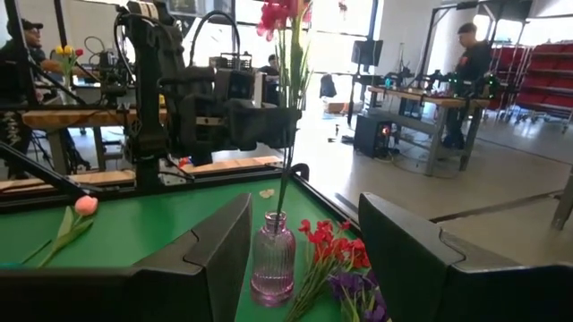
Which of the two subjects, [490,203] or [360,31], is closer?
[490,203]

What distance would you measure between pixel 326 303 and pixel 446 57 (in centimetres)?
389.1

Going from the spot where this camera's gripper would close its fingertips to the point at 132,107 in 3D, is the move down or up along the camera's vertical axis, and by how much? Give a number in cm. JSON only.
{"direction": "up", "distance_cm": 12.5}

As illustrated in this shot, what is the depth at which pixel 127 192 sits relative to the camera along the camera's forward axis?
0.572 metres

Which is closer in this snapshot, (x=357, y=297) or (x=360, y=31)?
(x=357, y=297)

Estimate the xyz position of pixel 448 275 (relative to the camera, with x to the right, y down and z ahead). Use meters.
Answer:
(0.033, 0.024, 0.058)

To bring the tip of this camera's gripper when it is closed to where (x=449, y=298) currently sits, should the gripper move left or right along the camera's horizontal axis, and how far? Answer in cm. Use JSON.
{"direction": "right", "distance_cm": 2.3}

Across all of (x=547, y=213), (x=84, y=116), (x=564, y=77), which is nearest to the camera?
(x=84, y=116)

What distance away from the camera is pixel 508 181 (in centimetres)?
296.9

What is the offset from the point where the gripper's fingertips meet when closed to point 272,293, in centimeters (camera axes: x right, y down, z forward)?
(-2.8, 16.0, 27.1)

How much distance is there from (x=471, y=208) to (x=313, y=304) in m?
2.483

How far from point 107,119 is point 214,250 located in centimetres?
93.3

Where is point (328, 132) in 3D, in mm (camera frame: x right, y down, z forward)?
(560, -342, 3857)

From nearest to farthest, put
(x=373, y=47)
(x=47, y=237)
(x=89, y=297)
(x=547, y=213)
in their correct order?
(x=89, y=297), (x=47, y=237), (x=547, y=213), (x=373, y=47)

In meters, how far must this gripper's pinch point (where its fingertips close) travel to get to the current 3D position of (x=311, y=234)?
0.404

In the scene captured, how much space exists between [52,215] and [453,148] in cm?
378.3

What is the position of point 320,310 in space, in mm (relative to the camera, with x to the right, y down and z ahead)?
(45, 197, 372)

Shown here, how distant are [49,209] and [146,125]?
0.224m

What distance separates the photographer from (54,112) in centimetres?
79.5

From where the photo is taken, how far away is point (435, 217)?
218.6 cm

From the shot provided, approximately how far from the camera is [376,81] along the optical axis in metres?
3.309

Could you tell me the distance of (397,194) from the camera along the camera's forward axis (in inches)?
97.67

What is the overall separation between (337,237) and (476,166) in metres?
3.451

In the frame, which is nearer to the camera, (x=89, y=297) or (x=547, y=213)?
(x=89, y=297)

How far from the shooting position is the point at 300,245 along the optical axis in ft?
1.613

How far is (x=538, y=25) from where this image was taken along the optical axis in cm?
426.5

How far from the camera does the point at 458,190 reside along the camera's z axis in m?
2.687
